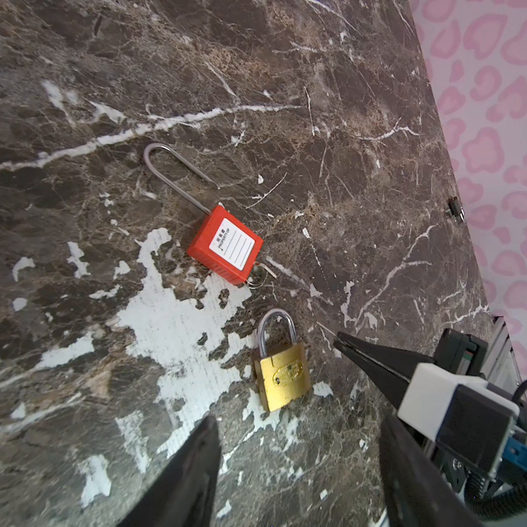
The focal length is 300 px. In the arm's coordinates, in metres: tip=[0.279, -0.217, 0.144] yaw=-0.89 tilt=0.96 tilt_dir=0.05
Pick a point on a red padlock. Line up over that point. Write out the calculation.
Red padlock: at (225, 246)
Where the gripper would land: (158, 389)
Gap right in the picture ≈ 0.031 m
Gap up in the picture ≈ 0.094 m
Picture right, in the arm's axes = (cos(yaw), sin(yaw)) = (cos(-0.89), sin(-0.89)) = (0.629, -0.777)
Picture up, in the arm's axes = (-sin(yaw), cos(yaw)) = (0.777, 0.629)
Move = gap right × picture right + gap up × picture up = 0.031 × (0.629, -0.777) + 0.094 × (0.777, 0.629) = (0.093, 0.035) m
Goal = tip + move = (0.279, -0.217) + (0.093, 0.035) = (0.372, -0.182) m
Distance to move = √(0.093² + 0.035²) = 0.099 m
Already lined up (within 0.02 m)? 0.099 ≥ 0.02, so no
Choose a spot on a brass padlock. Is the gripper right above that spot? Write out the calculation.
Brass padlock: at (283, 381)
Where the gripper would land: (158, 389)
Gap right in the picture ≈ 0.091 m
Gap up in the picture ≈ 0.000 m
Picture right, in the arm's axes = (cos(yaw), sin(yaw)) = (cos(-0.89), sin(-0.89)) = (0.629, -0.777)
Picture up, in the arm's axes = (-sin(yaw), cos(yaw)) = (0.777, 0.629)
Move = gap right × picture right + gap up × picture up = 0.091 × (0.629, -0.777) + 0.000 × (0.777, 0.629) = (0.057, -0.071) m
Goal = tip + move = (0.279, -0.217) + (0.057, -0.071) = (0.336, -0.288) m
Distance to move = √(0.057² + (-0.071)²) = 0.091 m
Lined up (within 0.02 m)? 0.091 ≥ 0.02, so no
